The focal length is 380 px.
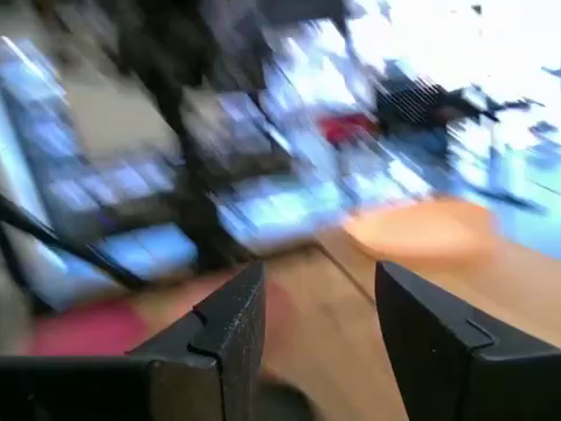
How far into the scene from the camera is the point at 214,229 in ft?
2.613

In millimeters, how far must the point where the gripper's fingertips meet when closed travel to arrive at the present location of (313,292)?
579

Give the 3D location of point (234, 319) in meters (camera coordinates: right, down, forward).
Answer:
(-0.008, 0.020, 0.070)

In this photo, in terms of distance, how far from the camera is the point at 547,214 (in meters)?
2.536

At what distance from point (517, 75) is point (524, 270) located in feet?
10.856

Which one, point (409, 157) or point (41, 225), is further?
point (409, 157)

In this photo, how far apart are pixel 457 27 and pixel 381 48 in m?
0.620

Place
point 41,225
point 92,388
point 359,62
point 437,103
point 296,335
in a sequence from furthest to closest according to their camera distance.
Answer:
1. point 437,103
2. point 359,62
3. point 41,225
4. point 296,335
5. point 92,388

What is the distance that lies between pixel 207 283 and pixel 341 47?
2.305 metres

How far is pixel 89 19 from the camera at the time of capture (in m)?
0.310

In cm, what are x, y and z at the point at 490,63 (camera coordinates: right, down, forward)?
(164.3, -114.9, 292.7)

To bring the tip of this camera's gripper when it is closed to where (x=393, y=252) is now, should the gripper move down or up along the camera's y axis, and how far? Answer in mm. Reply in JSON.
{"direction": "down", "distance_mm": 31}

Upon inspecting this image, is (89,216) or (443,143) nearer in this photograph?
(89,216)

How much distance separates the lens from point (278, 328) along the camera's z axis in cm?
59.3

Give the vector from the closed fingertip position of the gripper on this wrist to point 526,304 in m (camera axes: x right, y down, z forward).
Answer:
(0.202, 0.063, 0.216)

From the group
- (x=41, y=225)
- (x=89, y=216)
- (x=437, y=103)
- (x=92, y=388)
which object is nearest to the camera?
(x=92, y=388)

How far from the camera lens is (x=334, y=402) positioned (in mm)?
441

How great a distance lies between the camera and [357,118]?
109.41 inches

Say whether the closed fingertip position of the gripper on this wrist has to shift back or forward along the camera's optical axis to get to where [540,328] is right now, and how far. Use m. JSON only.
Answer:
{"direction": "forward", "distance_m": 0.184}

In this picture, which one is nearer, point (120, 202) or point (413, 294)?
point (413, 294)

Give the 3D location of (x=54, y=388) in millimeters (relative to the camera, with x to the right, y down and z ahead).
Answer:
(-22, 17, 36)

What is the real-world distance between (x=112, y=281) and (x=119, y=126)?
7.083 feet

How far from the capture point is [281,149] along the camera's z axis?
1.196 meters

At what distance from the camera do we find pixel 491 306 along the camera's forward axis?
329mm

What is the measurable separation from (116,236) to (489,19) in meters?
3.074

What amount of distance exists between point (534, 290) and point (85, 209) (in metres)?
1.129

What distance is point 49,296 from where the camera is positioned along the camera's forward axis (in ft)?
2.574
